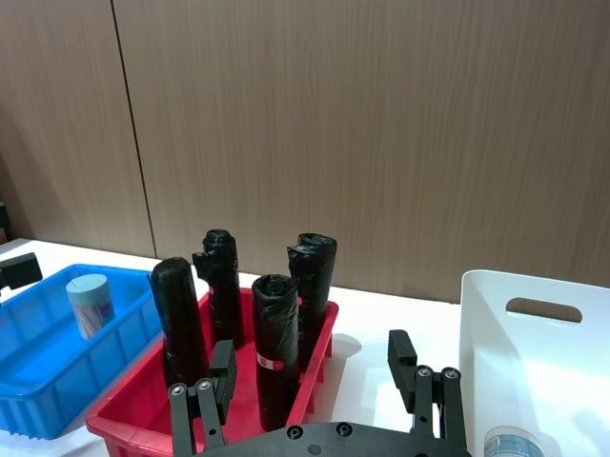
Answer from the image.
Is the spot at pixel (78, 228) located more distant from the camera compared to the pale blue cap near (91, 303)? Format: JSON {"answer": true}
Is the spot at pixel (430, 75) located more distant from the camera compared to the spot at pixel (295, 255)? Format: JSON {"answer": true}
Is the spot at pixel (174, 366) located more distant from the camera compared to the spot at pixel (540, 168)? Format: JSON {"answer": false}
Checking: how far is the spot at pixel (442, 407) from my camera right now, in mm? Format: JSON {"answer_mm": 130}
